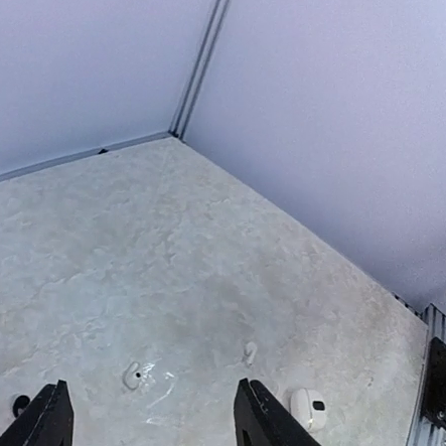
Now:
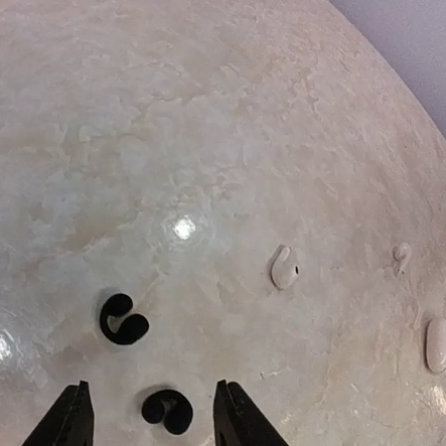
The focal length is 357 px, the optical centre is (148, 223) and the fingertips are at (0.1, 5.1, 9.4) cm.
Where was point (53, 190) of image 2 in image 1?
out of view
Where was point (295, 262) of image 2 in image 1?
[142, 371]
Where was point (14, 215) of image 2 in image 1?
out of view
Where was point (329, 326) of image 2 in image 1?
[178, 409]
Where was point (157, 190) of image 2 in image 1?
[46, 338]
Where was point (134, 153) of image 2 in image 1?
[32, 318]
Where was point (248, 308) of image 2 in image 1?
[107, 402]
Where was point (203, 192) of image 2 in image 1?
[76, 337]
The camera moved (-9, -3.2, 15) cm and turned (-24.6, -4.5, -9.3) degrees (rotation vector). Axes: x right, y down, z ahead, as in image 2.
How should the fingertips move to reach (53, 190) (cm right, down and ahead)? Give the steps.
Same point in image 1: out of view, so can't triangulate
Estimated depth ≈ 20.3 cm
Right of the camera = (x - centre x) × depth / focal length = (53 - 148) × 20.3 / 357 = -5.4 cm
Down from the camera = (y - centre y) × depth / focal length = (190 - 223) × 20.3 / 357 = -1.9 cm
From the fingertips = (right, down, depth) - fingertips = (-5.4, -1.9, 20.3) - (0.1, 5.1, 9.4) = (-5.5, -7.0, 10.9) cm
Would closing now pinch that exact spot? no
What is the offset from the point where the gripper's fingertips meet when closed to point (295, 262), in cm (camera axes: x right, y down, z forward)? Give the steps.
Same point in image 1: (142, 371)
Lens distortion: too large to triangulate
Estimated depth ≈ 23.3 cm
Right of the camera ≈ 10.3 cm
Down from the camera ≈ 2.7 cm
From the fingertips = (right, down, depth) - fingertips = (10.3, 2.7, 23.3) - (0.1, 5.1, 9.4) = (10.2, -2.4, 13.9) cm
Would closing now pinch that exact spot? no
